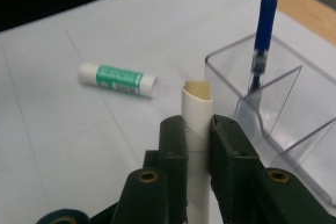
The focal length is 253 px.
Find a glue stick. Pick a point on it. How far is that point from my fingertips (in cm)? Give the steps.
Where the fingertips would meet: at (194, 137), depth ~ 11.2 cm
Glue stick: at (117, 79), depth ~ 29.2 cm
Ahead = object depth - fingertip depth = 29.2 - 11.2 = 18.0 cm
Right of the fingertips ~ -7.5 cm
Down from the fingertips ~ -5.6 cm
Straight-line distance = sqrt(ahead**2 + right**2 + down**2) = sqrt(18.0**2 + (-7.5)**2 + (-5.6)**2) = 20.3 cm
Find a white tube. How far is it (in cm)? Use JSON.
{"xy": [196, 123], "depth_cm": 9.0}
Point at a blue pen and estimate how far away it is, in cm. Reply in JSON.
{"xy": [264, 31], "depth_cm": 19.1}
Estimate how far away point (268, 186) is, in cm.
6.5
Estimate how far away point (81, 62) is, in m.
0.345
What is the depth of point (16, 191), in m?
0.243
